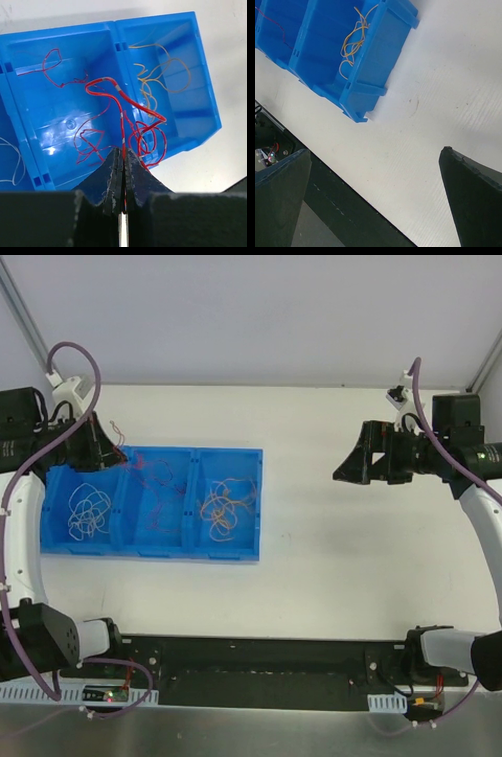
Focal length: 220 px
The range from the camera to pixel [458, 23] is 36 cm.
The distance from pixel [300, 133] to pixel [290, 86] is 13 cm.
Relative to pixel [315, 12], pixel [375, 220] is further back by 7 cm.
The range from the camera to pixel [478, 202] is 9 cm.
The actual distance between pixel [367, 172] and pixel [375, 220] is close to 10 cm.
